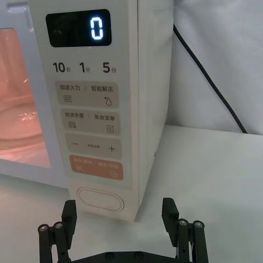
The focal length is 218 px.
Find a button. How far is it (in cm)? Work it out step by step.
Location: (100, 200)
Edge pixels: (76, 194), (123, 205)
Size in pixels = √((123 - 76)² + (205 - 194)²) = 48 px
Actual size ≈ 5.8 cm
Distance = focal length × actual size / size in pixels = 218 × 5.8 / 48 = 26.3 cm
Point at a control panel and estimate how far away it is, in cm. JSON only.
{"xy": [93, 110], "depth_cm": 19.3}
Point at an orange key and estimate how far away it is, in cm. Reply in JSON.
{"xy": [97, 167], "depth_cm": 22.6}
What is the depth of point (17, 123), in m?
0.421
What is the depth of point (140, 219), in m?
0.275
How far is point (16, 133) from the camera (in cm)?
39.0
